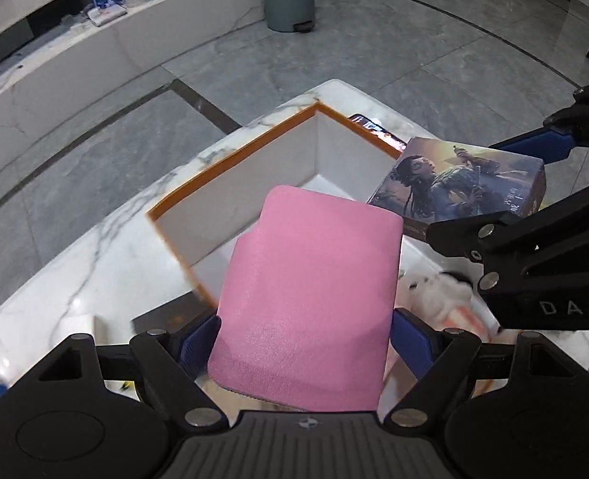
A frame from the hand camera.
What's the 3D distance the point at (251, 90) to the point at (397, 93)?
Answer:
About 53.8 centimeters
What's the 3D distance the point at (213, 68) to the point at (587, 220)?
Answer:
About 149.6 centimeters
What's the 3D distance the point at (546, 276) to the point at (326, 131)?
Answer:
About 32.6 centimeters
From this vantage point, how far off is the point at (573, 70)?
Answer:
About 140.1 centimeters
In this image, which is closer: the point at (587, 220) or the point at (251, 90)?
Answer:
The point at (587, 220)
